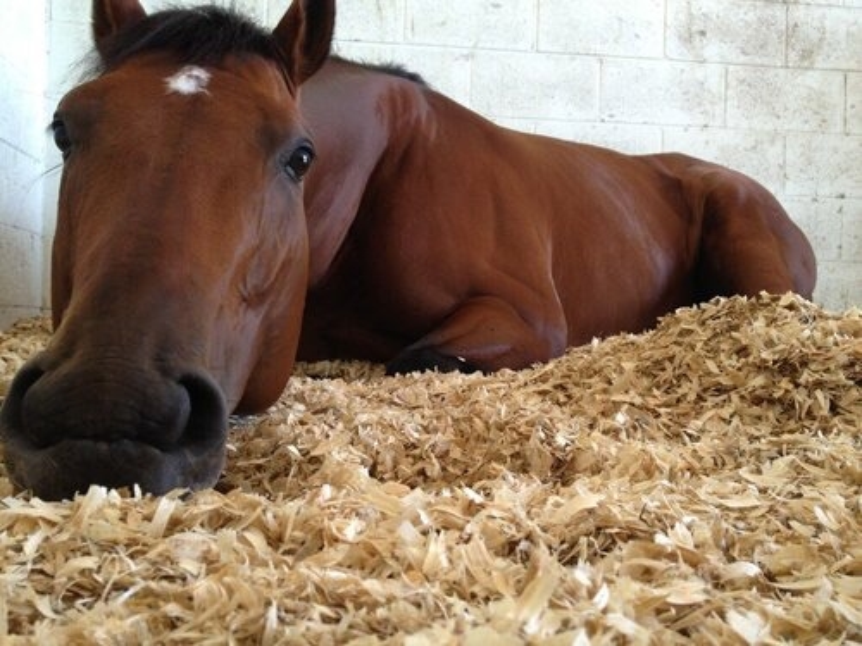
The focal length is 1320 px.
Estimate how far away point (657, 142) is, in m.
4.978
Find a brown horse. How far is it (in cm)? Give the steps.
Position in the image: (511, 235)
Opposite edges: (309, 214), (811, 260)
Apparent size = √((811 − 309)² + (260 − 214)²) = 504 px
True size ≈ 135.0 cm
Distance from the camera = focal length × true size ÷ apparent size = 1320 × 135.0 ÷ 504 = 353.6 cm
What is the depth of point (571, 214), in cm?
390.2
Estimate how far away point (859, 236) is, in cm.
505.3
